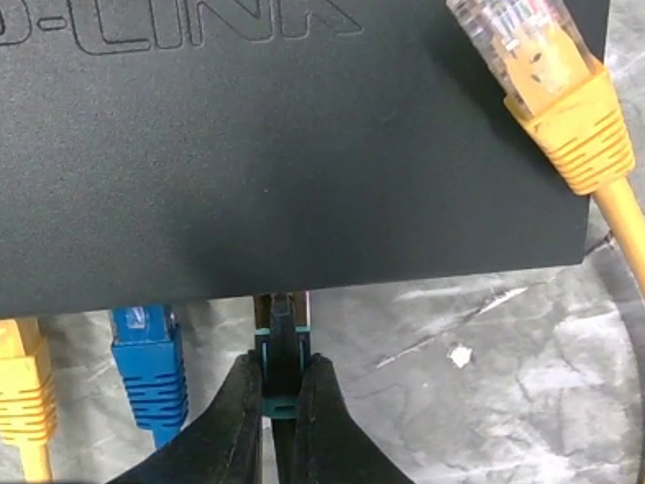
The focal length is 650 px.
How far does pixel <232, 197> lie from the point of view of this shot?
Maybe 0.113 meters.
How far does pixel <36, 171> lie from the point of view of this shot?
Maybe 0.108 meters.
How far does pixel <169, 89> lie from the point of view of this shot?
Maybe 0.106 meters.
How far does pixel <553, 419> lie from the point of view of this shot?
Maybe 0.165 meters.
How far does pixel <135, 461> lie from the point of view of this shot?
Maybe 0.160 meters.
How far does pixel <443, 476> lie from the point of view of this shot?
Maybe 0.169 meters.
